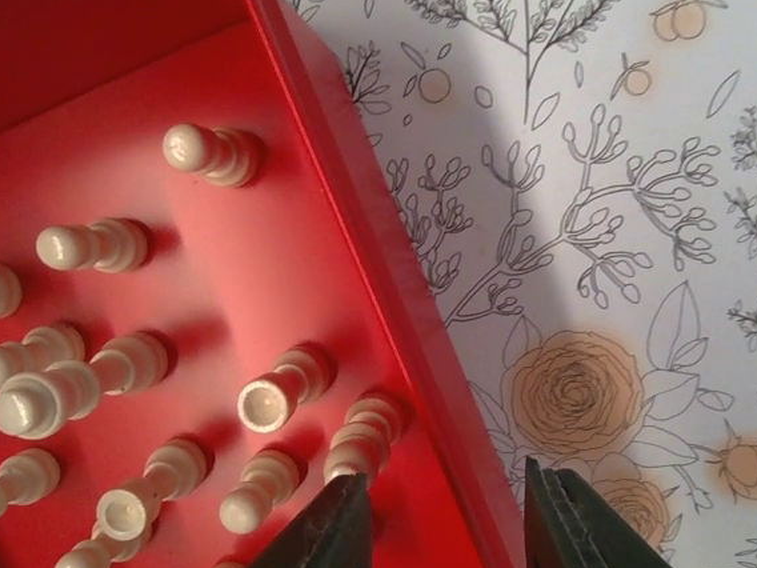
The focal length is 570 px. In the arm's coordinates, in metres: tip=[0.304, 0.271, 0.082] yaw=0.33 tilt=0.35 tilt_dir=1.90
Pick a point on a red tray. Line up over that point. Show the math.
Red tray: at (47, 72)
Spot straight below the gripper: (461, 443)
Gap right in the image ≈ -0.101 m
Gap up in the image ≈ 0.087 m
Image right, in the arm's axes = (cos(yaw), sin(yaw)) = (cos(0.33), sin(0.33)) = (0.946, 0.324)
Image up, in the arm's axes = (-sin(yaw), cos(yaw)) = (-0.324, 0.946)
Move = gap right × image right + gap up × image up = -0.101 × (0.946, 0.324) + 0.087 × (-0.324, 0.946) = (-0.124, 0.050) m
New position = tip + move = (0.304, 0.271) + (-0.124, 0.050) = (0.180, 0.321) m
Length of the move = √((-0.124)² + 0.050²) = 0.134 m
Lined up before moving (within 0.02 m)? 0.134 ≥ 0.02, so no
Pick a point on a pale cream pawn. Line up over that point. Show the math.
Pale cream pawn: at (27, 479)
Spot straight below the gripper: (461, 443)
Gap right in the image ≈ -0.127 m
Gap up in the image ≈ -0.022 m
Image right, in the arm's axes = (cos(yaw), sin(yaw)) = (cos(0.33), sin(0.33)) = (0.946, 0.324)
Image up, in the arm's axes = (-sin(yaw), cos(yaw)) = (-0.324, 0.946)
Move = gap right × image right + gap up × image up = -0.127 × (0.946, 0.324) + (-0.022) × (-0.324, 0.946) = (-0.113, -0.062) m
New position = tip + move = (0.304, 0.271) + (-0.113, -0.062) = (0.191, 0.209) m
Length of the move = √((-0.113)² + (-0.062)²) = 0.129 m
Lined up before moving (within 0.02 m)? 0.129 ≥ 0.02, so no
